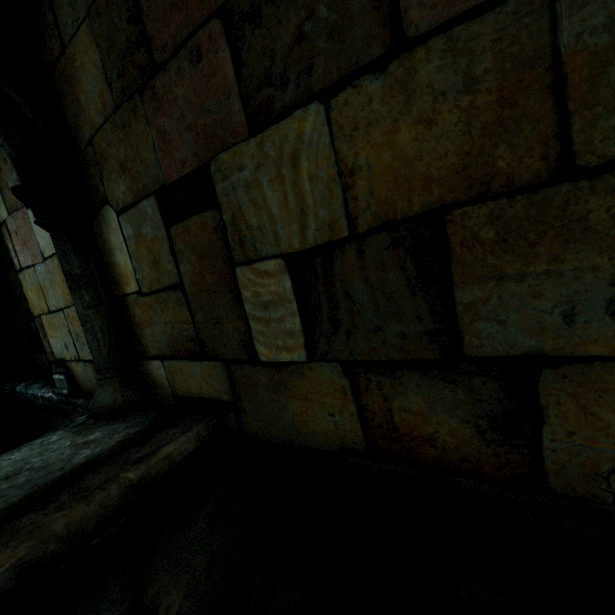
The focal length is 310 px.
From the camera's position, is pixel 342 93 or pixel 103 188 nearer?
pixel 342 93

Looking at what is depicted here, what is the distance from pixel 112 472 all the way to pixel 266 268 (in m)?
1.00

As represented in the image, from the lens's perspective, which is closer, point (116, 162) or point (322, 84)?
point (322, 84)

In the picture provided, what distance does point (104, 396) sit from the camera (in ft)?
5.48

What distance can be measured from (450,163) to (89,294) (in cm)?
177

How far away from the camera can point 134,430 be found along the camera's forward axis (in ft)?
4.76

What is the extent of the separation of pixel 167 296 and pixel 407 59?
1.27m

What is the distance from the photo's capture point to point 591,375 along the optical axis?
0.67 m

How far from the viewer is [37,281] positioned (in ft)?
7.50

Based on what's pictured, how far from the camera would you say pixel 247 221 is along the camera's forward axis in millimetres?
1079

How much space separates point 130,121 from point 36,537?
152cm

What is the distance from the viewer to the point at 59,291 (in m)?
2.12

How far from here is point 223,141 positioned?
1050 millimetres

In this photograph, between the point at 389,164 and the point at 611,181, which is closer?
the point at 611,181

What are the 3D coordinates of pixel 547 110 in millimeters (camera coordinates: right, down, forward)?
(472, -389, 605)

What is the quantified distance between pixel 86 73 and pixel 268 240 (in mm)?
1205

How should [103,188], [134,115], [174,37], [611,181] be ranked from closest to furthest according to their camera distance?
[611,181], [174,37], [134,115], [103,188]

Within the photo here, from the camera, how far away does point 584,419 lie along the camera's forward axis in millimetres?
698

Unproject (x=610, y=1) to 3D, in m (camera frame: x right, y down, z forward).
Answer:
(0.52, -0.53, 0.53)

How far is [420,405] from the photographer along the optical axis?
90 cm

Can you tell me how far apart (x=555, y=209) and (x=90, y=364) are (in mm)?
2593

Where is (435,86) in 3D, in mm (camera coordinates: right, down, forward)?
(289, -499, 692)

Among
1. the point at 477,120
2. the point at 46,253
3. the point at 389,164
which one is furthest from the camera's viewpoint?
the point at 46,253
